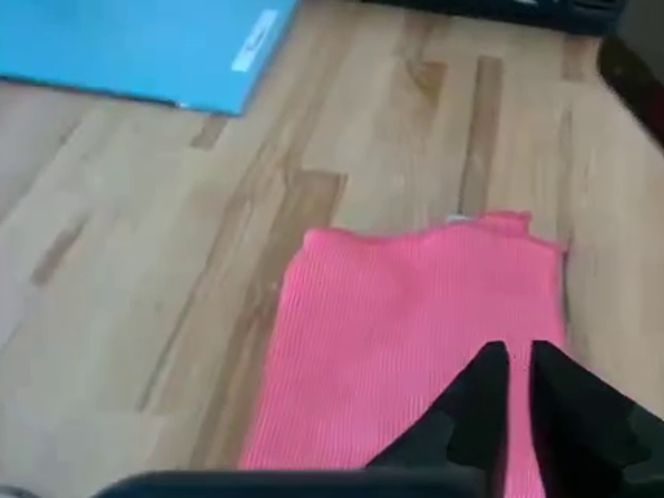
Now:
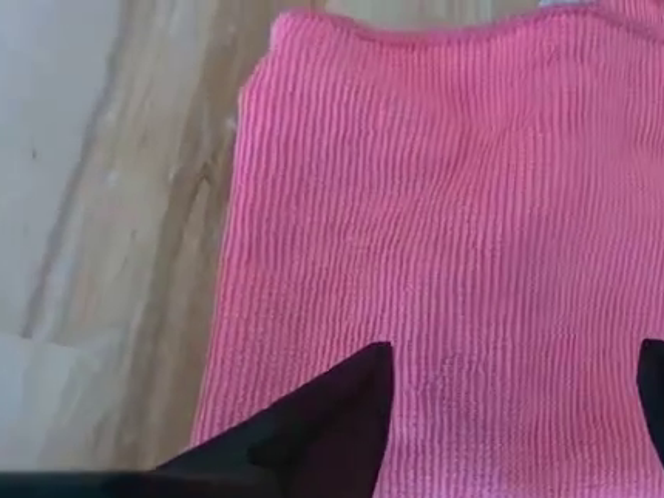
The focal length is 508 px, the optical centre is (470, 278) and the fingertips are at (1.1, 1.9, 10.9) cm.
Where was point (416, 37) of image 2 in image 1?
[382, 240]
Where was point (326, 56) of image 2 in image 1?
[333, 250]
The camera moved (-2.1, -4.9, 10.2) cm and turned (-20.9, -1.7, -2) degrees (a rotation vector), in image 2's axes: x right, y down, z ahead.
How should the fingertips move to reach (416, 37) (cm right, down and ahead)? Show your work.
In image 1: (382, 240)
Lens distortion: small
Corrected for the turn = (382, 240) rotated by (20.9, 1.7, 2) degrees = (394, 37)
Parallax in x = 394 − 416 = -22 px
Pixels from centre = 394 − 470 = -76 px
Depth = (focal length × move right − pixels from centre × move ahead) / parallax = (508 × (-2.1) − (-76) × 10.2) / (-22) = (-1066.8 − (-775.2)) / (-22) = -291.6 / (-22) = 13.3 cm
Right of the camera = (x − centre x) × depth / focal length = (416 − 470) × 13.3 / 508 = -1.4 cm
Down from the camera = (y − centre y) × depth / focal length = (37 − 278) × 13.3 / 508 = -6.3 cm
From the fingertips = (right, down, depth) − fingertips = (-1.4, -6.3, 13.3) − (1.1, 1.9, 10.9) = (-2.5, -8.2, 2.4) cm
Between the fingers? no
